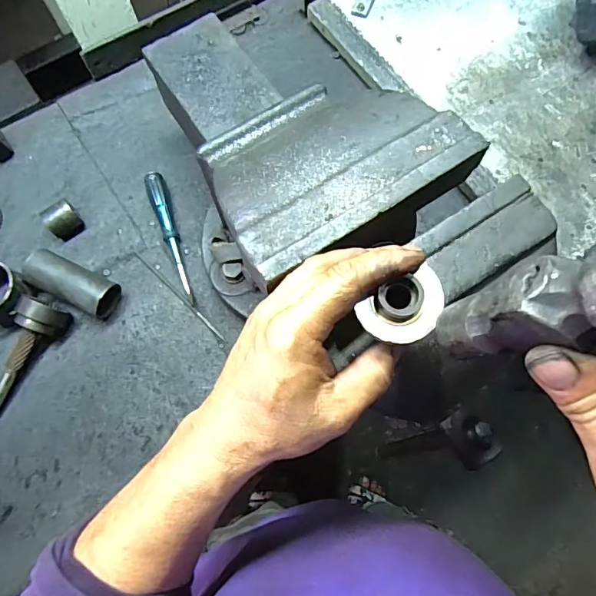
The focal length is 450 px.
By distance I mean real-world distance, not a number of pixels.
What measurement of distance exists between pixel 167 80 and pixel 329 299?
0.407 meters

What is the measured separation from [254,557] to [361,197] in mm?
270

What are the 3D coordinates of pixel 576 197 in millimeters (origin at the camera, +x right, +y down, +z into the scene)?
(371, -134, 593)

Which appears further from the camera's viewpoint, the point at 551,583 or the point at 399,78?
the point at 551,583

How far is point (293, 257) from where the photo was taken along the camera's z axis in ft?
1.006

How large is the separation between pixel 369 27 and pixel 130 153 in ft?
1.345

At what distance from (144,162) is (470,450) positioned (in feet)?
1.863

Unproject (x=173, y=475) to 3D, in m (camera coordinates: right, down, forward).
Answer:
(-0.072, 0.103, 0.259)

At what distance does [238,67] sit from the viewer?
51.0cm

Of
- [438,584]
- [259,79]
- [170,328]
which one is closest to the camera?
[438,584]

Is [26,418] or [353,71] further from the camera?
[353,71]

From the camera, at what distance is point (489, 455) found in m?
0.406

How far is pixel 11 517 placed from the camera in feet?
1.692

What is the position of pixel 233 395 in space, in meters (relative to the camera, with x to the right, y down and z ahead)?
(-0.037, 0.056, 0.254)

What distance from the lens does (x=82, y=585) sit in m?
0.254

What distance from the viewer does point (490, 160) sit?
2.014ft

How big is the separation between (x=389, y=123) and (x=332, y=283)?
185 millimetres

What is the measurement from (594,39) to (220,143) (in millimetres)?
539

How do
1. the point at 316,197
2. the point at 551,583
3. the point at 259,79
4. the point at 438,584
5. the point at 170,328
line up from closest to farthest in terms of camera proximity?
the point at 438,584, the point at 316,197, the point at 259,79, the point at 170,328, the point at 551,583

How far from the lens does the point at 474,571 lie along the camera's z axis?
29.4 cm

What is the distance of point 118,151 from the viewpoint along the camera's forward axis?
662mm

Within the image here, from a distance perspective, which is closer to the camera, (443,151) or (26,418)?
(443,151)

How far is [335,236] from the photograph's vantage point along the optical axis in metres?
0.311
